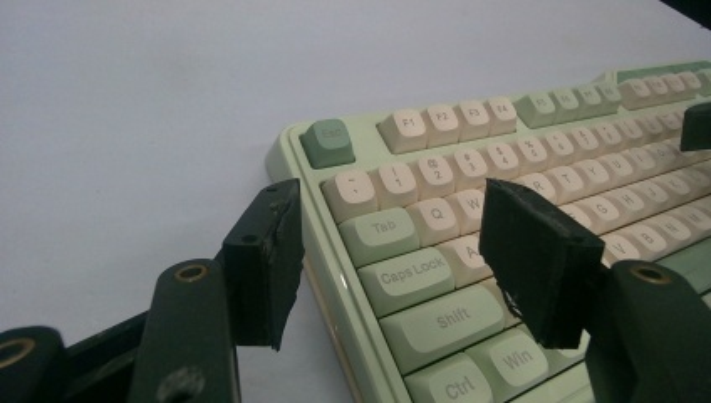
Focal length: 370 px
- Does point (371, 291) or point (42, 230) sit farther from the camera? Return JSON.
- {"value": "point (42, 230)"}
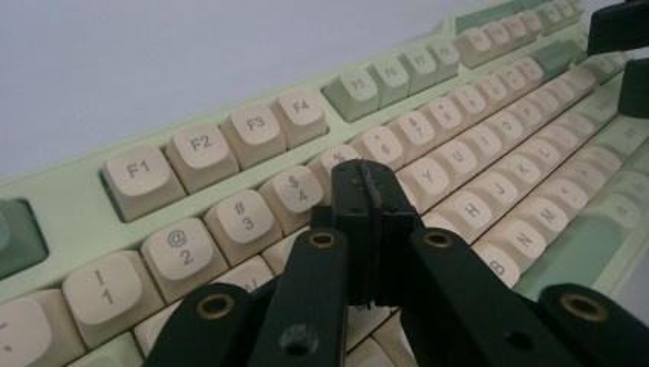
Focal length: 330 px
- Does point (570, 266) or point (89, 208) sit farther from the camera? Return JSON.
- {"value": "point (570, 266)"}
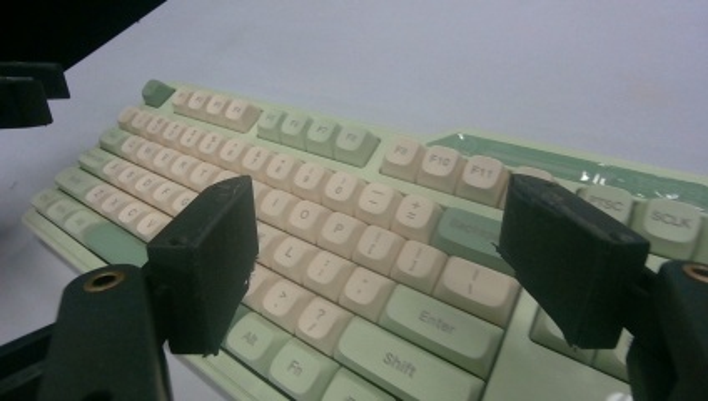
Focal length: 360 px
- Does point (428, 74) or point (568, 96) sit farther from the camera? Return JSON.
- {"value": "point (428, 74)"}
